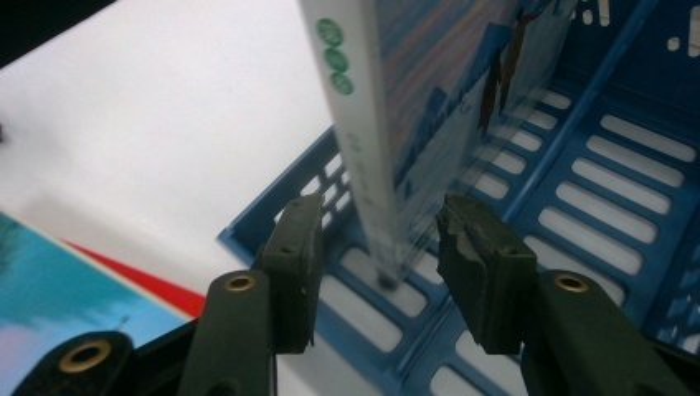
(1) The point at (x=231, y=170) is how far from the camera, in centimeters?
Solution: 26.8 cm
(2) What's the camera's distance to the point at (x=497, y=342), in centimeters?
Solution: 7.4 cm
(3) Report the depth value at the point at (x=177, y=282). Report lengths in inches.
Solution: 9.0 in
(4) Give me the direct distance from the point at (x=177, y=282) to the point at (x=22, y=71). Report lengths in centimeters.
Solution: 30.7 cm
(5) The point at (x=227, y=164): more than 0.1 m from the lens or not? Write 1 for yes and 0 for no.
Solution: 1
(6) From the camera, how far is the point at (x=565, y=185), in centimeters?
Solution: 23.2 cm
